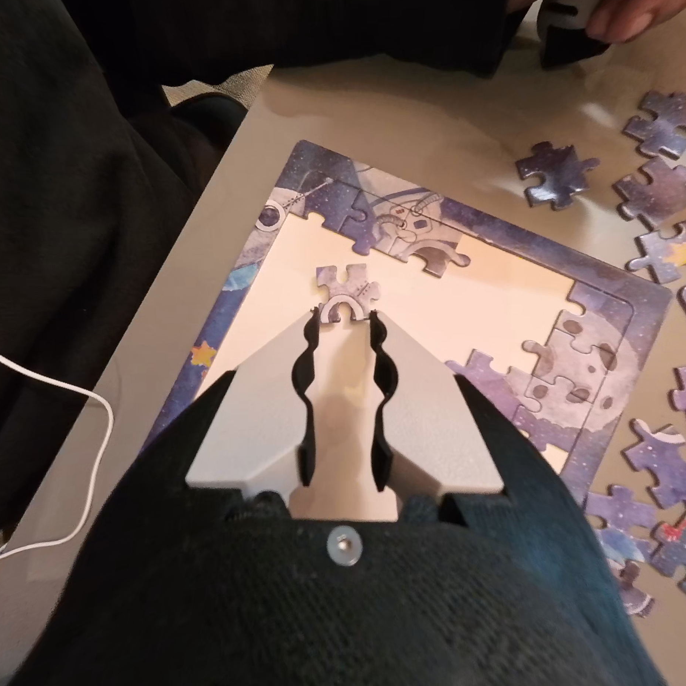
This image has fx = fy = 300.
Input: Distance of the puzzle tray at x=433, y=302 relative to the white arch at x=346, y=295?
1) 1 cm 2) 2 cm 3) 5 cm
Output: 3) 5 cm
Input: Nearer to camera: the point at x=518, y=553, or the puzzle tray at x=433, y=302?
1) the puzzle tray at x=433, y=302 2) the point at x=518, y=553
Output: 2) the point at x=518, y=553
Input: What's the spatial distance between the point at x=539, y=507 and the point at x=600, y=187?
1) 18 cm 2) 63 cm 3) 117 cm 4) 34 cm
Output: 1) 18 cm
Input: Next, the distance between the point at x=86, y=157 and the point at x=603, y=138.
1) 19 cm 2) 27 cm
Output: 2) 27 cm
